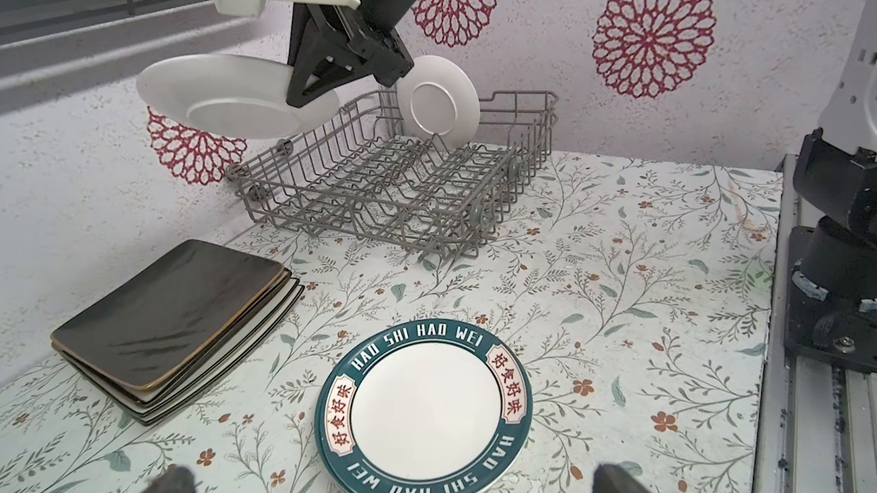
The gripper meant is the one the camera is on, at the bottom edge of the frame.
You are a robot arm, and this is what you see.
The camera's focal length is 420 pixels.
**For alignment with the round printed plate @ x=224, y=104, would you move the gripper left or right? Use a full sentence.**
The round printed plate @ x=224, y=104 lies to the gripper's left.

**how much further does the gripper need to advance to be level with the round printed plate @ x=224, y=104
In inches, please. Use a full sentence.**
The round printed plate @ x=224, y=104 lies ahead of the gripper tips, along the gripper axis, by 12.0 in.

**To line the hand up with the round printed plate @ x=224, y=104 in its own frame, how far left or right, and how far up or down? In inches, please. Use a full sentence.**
The alignment correction needed for the round printed plate @ x=224, y=104 in the tool frame is 5.5 in to the left and 1.3 in up.

